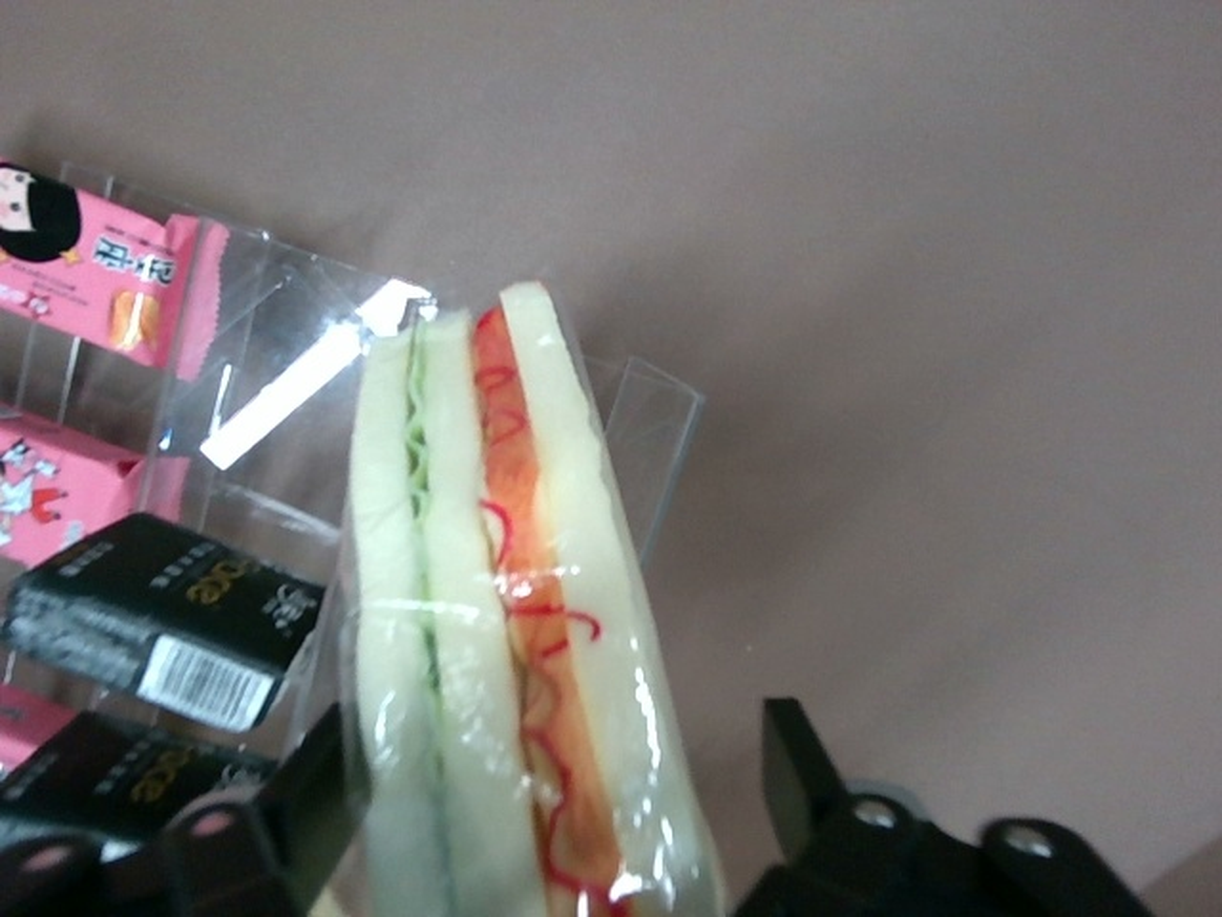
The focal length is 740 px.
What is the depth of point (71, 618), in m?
0.194
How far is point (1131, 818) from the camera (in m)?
0.397
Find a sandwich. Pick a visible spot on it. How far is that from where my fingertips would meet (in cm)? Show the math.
Where the fingertips would meet: at (573, 712), depth ≈ 15.5 cm
Sandwich: at (531, 793), depth ≈ 11.5 cm
Forward = object depth - fingertip depth = 11.5 - 15.5 = -4.0 cm
Right of the fingertips ≈ -0.4 cm
Down from the fingertips ≈ -0.1 cm
Straight-line distance = sqrt(forward^2 + right^2 + down^2) = sqrt((-4.0)^2 + (-0.4)^2 + (-0.1)^2) = 4.0 cm
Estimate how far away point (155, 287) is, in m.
0.257
